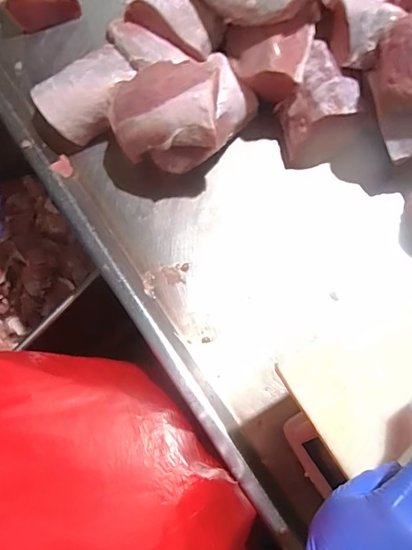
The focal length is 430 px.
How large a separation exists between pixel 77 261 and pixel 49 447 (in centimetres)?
110.4

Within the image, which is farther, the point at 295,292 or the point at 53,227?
the point at 53,227

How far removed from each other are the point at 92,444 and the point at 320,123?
21.50 inches

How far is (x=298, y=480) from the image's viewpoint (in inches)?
20.87

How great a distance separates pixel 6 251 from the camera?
1.228 m

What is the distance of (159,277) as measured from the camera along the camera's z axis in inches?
26.24

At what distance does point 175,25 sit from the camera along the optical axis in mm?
703

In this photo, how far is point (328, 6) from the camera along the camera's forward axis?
27.56 inches

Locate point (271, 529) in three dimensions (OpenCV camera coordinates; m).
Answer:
(0.086, 0.337, 0.510)

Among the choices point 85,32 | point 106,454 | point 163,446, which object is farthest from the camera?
point 85,32

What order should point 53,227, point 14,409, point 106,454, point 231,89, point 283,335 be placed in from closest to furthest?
point 14,409 < point 106,454 < point 283,335 < point 231,89 < point 53,227

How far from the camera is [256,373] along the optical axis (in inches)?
24.09

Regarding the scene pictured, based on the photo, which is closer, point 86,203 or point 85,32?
point 86,203

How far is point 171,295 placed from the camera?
0.655 m

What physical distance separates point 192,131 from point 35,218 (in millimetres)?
931

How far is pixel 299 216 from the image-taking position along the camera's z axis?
68.8 centimetres

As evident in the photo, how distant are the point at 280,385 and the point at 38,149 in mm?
518

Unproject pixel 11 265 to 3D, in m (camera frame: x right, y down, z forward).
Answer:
(-0.515, -0.012, 1.201)

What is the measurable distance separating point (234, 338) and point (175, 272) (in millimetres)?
135

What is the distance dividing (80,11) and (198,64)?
0.285 m

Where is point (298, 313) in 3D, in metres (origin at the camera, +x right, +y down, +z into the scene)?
(0.138, 0.062, 0.629)

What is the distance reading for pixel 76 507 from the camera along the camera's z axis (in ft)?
0.750

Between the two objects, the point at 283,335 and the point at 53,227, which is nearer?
the point at 283,335
